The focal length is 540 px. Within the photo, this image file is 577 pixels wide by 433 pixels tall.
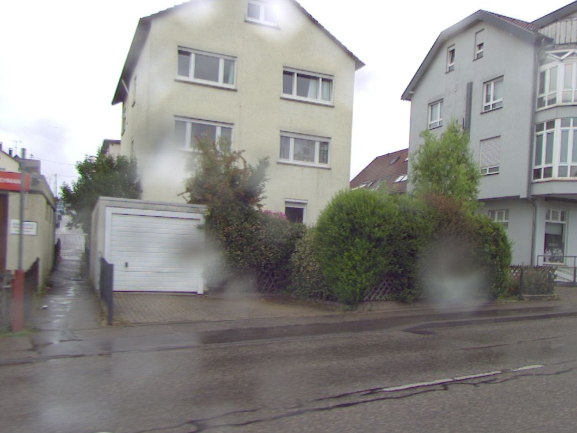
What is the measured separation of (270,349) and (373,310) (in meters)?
4.25

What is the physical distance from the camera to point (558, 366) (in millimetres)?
7025

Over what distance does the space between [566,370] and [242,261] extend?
31.7 ft

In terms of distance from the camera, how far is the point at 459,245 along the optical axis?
45.4ft

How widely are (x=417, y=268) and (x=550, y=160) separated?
1262 centimetres

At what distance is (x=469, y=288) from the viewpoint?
14.6 m

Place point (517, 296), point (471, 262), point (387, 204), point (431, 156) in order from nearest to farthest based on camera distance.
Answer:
point (387, 204)
point (471, 262)
point (517, 296)
point (431, 156)

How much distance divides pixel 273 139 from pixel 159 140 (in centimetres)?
482

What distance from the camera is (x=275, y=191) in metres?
23.1

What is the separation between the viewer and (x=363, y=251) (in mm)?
12563

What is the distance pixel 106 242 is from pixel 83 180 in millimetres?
8276

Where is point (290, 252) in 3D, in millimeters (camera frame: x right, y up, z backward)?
(58, -1040, -15681)

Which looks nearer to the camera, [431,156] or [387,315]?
[387,315]

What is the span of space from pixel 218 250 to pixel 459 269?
650 centimetres

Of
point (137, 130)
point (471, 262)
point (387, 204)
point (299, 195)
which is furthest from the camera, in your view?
point (299, 195)

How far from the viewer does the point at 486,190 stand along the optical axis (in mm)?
25831

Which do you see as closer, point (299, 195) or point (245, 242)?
point (245, 242)

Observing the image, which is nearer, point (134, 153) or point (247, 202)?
point (247, 202)

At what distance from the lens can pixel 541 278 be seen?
16.6 m

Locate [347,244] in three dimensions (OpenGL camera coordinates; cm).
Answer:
(139, -64, -1279)

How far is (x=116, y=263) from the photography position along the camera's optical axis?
14.0 metres

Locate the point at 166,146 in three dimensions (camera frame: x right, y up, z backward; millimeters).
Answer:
(-4836, 2629, -21391)

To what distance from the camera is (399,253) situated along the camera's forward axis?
42.3ft
